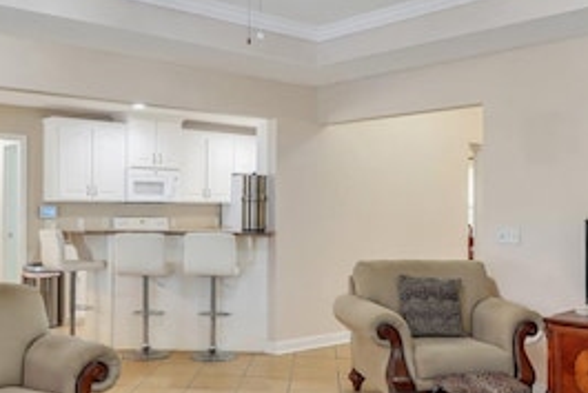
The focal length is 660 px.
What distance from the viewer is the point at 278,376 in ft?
17.4

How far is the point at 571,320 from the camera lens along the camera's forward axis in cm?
403

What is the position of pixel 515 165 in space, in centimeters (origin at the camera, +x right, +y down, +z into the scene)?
(158, -21, 486)

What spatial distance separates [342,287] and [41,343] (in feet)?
12.4

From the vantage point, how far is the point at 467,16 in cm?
449

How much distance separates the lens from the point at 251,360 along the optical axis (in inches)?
229

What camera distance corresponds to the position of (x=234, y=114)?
580cm

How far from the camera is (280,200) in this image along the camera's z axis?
611 cm

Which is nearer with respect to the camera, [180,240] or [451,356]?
[451,356]

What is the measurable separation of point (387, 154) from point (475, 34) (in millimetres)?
2578

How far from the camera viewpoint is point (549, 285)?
4643 millimetres

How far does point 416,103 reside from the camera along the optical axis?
550cm

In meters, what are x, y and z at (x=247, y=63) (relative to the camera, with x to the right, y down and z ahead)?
(-0.38, -1.04, 5.28)

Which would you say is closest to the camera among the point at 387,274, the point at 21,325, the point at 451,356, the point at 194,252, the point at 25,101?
the point at 21,325

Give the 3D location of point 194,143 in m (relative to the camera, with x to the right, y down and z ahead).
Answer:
(-1.29, -0.67, 8.50)

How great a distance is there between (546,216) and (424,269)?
90cm

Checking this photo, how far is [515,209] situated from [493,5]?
1.43m

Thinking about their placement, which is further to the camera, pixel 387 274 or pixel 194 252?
pixel 194 252

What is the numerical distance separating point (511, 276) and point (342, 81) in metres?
2.31

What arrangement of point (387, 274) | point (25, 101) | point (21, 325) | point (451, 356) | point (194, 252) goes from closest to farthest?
point (21, 325) < point (451, 356) < point (387, 274) < point (194, 252) < point (25, 101)

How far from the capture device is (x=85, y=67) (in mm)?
4825

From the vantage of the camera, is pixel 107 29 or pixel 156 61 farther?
pixel 156 61

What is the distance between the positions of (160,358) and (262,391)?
1422 millimetres
